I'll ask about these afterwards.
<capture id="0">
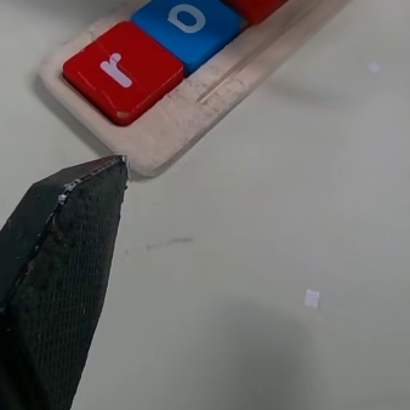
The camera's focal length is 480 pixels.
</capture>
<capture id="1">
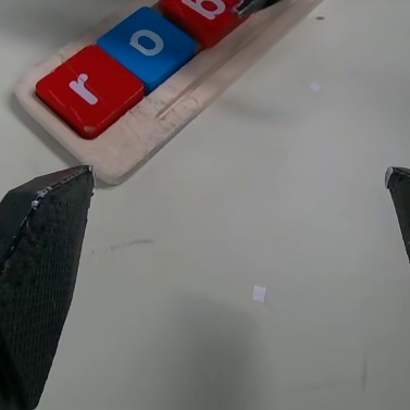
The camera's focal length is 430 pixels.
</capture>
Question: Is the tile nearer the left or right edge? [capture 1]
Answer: left

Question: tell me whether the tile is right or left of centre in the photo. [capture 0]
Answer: left

